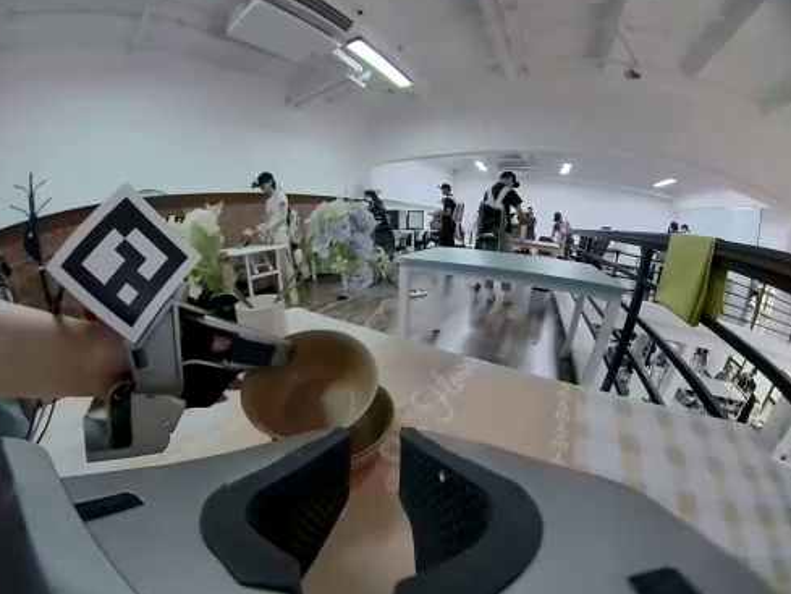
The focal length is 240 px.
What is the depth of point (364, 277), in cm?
33.5
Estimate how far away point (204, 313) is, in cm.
14.8
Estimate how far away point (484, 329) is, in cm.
218.0
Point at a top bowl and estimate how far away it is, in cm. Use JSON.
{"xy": [301, 381], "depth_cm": 23.1}
